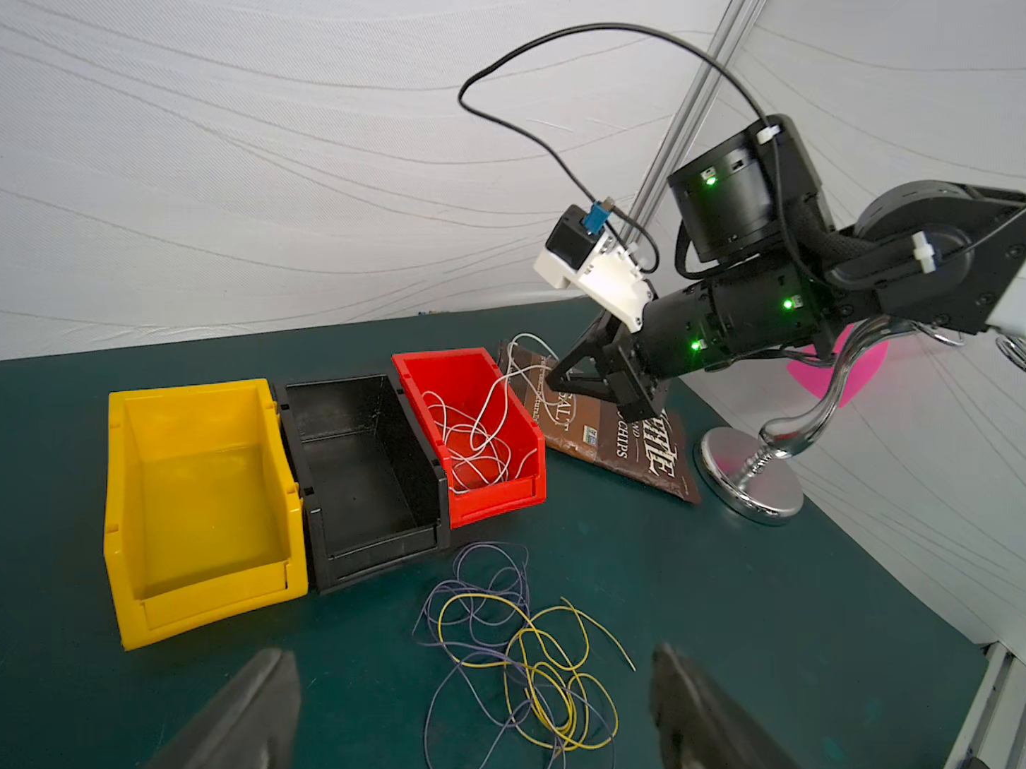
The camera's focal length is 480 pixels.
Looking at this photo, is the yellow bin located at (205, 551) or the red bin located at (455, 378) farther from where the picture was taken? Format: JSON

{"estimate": "red bin"}

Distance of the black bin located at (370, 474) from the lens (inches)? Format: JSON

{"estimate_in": 19.3}

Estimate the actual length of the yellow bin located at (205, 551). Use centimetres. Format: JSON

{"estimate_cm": 18.1}

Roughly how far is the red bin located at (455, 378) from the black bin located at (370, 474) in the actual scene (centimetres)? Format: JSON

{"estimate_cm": 15.0}

